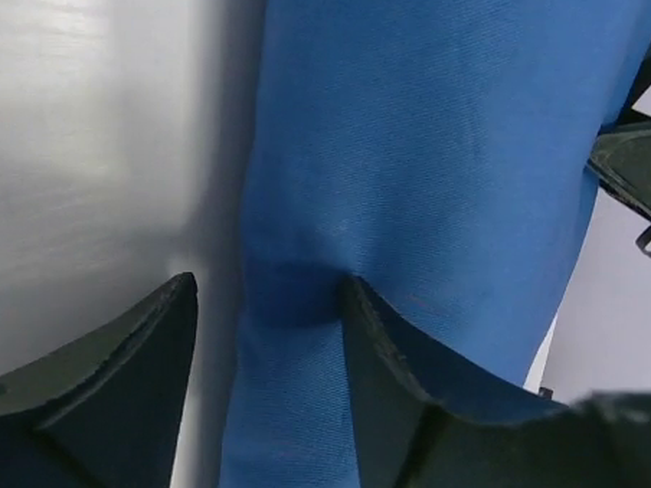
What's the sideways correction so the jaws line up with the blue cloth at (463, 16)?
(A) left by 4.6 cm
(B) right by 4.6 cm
B
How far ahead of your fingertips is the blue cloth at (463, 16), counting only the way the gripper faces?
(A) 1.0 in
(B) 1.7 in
B
